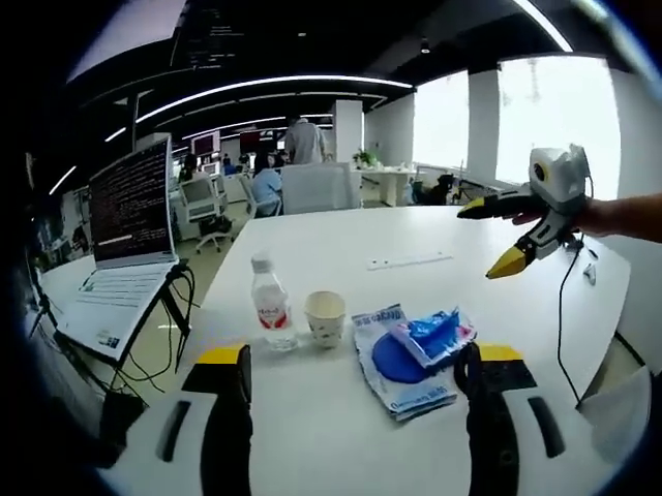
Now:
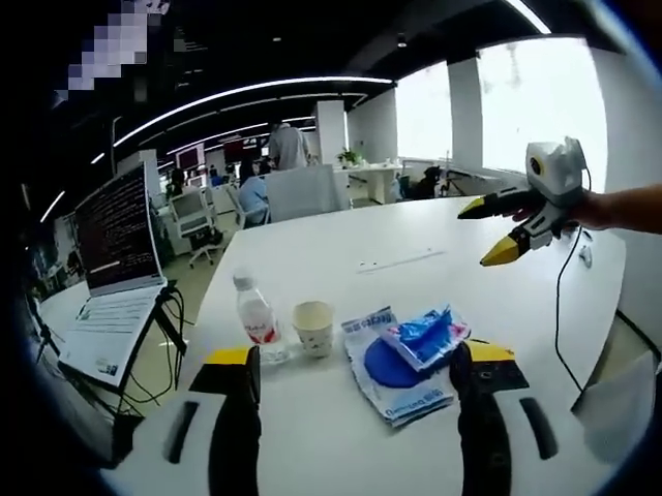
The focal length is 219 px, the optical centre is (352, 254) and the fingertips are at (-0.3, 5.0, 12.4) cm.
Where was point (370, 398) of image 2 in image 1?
[376, 390]
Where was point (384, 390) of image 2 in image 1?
[390, 383]
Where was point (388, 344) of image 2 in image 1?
[397, 339]
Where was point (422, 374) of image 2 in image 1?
[428, 371]
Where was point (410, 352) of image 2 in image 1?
[419, 348]
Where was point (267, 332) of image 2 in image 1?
[279, 317]
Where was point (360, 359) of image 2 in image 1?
[368, 352]
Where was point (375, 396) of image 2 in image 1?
[382, 389]
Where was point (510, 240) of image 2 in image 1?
[517, 250]
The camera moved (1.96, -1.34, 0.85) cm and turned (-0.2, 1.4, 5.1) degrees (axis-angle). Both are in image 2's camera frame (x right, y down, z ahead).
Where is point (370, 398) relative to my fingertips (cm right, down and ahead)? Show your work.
In image 1: (376, 390)
Lens distortion: too large to triangulate
Depth ~ 26.2 cm
Right of the camera ~ 2.7 cm
Down from the camera ~ 20.4 cm
From the fingertips = (right, down, depth) - fingertips = (2.7, 20.4, 26.2) - (-0.3, 5.0, 12.4) = (3.0, 15.4, 13.8) cm
Would closing now pinch that exact spot? no
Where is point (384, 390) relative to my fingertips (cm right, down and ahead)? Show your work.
In image 1: (390, 383)
Lens distortion: too large to triangulate
Depth ~ 27.7 cm
Right of the camera ~ 4.8 cm
Down from the camera ~ 20.1 cm
From the fingertips = (right, down, depth) - fingertips = (4.8, 20.1, 27.7) - (-0.3, 5.0, 12.4) = (5.1, 15.1, 15.3) cm
Would closing now pinch that exact spot? no
